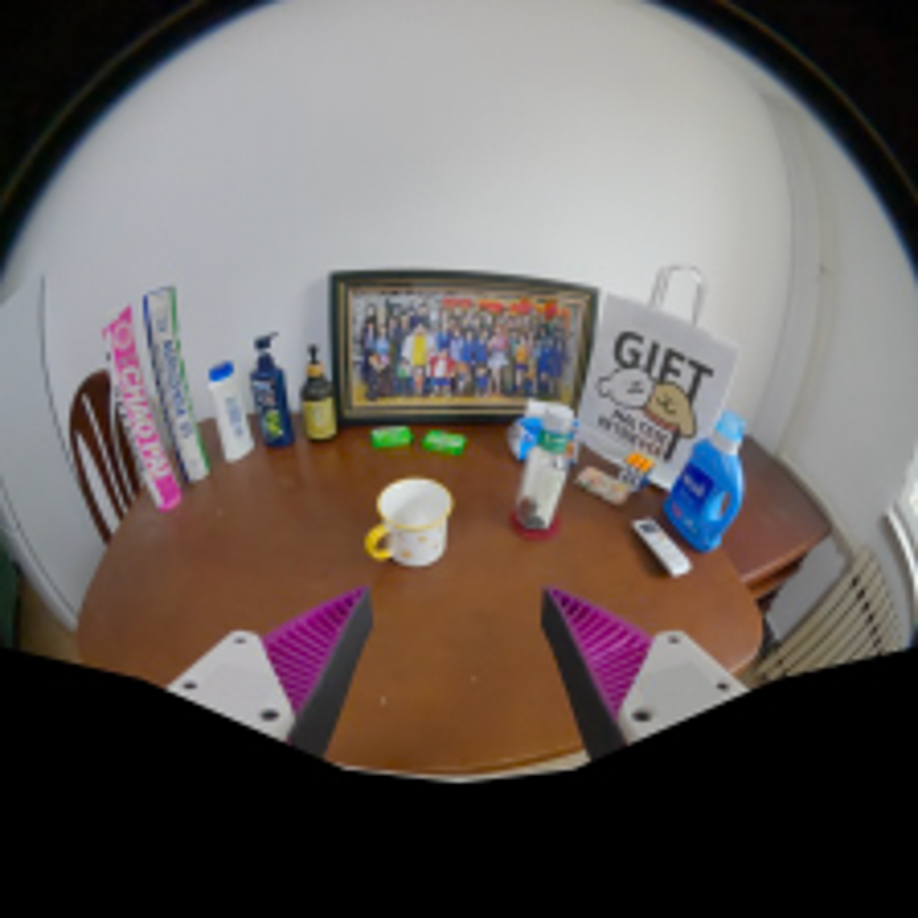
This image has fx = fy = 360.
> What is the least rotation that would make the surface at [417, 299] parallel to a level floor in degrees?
79
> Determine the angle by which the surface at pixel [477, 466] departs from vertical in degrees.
90
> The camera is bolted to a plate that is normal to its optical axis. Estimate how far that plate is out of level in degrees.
55
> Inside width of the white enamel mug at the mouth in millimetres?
87
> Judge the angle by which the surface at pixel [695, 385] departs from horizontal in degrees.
88
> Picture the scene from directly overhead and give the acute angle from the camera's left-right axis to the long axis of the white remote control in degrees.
77
